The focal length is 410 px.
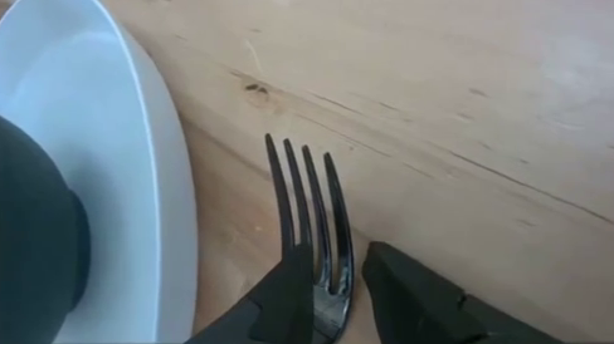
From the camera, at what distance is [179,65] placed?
0.15 m

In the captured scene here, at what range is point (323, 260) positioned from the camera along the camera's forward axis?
111 mm

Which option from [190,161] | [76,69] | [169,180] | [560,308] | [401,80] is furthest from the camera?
[76,69]

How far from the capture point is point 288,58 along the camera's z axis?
12.5 centimetres

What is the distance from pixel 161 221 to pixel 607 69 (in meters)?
0.11

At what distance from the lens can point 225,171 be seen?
0.448ft

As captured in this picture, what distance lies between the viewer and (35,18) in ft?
0.66

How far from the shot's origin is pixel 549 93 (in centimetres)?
8.5

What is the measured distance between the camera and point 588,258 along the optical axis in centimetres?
7.9

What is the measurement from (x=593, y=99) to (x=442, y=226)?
0.04m

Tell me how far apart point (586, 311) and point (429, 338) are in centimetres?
3.5

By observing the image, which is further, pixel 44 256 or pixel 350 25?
pixel 44 256

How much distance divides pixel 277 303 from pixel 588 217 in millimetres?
62

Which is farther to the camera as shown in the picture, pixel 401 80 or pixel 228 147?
pixel 228 147

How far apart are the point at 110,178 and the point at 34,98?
0.09m

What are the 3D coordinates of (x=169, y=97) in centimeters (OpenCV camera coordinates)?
(-4.9, -2.7, 14.7)

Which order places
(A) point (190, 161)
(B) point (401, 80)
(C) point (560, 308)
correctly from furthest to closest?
(A) point (190, 161), (B) point (401, 80), (C) point (560, 308)

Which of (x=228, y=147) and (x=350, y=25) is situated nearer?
(x=350, y=25)

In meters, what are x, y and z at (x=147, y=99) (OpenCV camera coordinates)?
(-0.051, -0.023, 0.133)

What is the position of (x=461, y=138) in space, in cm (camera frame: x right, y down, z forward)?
(3.5, -0.8, 9.4)

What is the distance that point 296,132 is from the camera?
0.396 ft

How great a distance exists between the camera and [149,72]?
0.475 feet

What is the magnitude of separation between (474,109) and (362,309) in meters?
0.06
